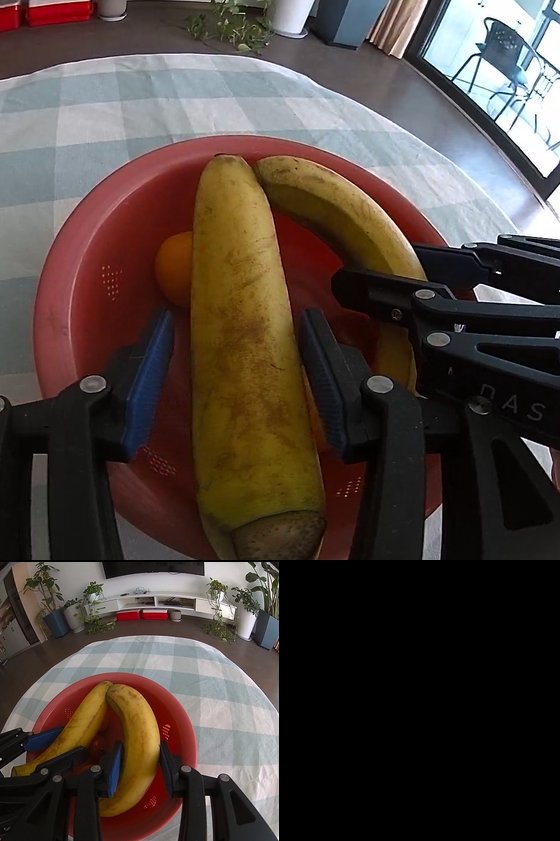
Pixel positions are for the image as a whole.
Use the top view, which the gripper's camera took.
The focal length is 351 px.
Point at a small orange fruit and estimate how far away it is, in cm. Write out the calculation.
Position in the image: (175, 276)
Edges: (172, 304), (173, 234)
Apparent size = sqrt((173 - 172)^2 + (304 - 234)^2) = 70 px
True size ≈ 3.3 cm
Distance = focal length * true size / apparent size = 351 * 3.3 / 70 = 16.5 cm
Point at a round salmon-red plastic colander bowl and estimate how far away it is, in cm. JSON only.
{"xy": [65, 317], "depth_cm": 10.3}
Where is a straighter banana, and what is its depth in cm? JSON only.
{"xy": [240, 347], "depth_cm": 9.9}
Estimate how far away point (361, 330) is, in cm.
16.3
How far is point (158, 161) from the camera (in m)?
0.160
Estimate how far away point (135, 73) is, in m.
0.310
